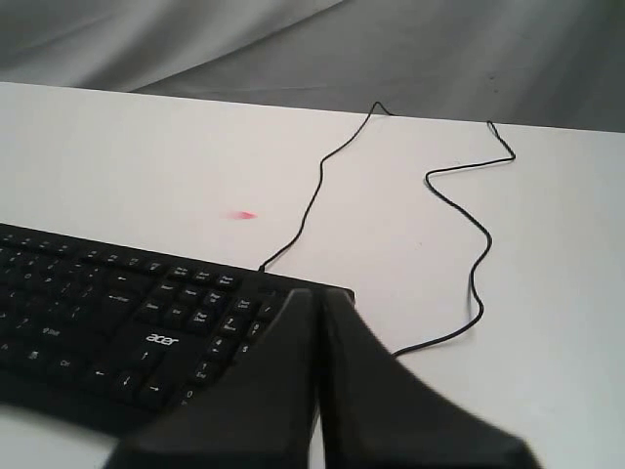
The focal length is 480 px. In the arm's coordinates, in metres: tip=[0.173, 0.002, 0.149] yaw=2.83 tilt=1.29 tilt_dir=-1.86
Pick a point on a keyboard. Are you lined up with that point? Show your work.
Keyboard: pixel (128, 317)
Going straight down, the gripper lands: below the picture
Error right in the picture ≈ -0.131 m
Error up in the picture ≈ 0.148 m
Picture right, in the arm's axes = (cos(yaw), sin(yaw)) = (cos(2.83), sin(2.83)) = (-0.952, 0.307)
Picture up, in the arm's axes = (-sin(yaw), cos(yaw)) = (-0.307, -0.952)
Move = error right × picture right + error up × picture up = -0.131 × (-0.952, 0.307) + 0.148 × (-0.307, -0.952) = (0.079, -0.181) m
Target = tip + move = (0.173, 0.002) + (0.079, -0.181) = (0.252, -0.179) m
Length of the move = √(0.079² + (-0.181)²) = 0.197 m
Lined up (within 0.02 m)? 0.197 ≥ 0.02, so no
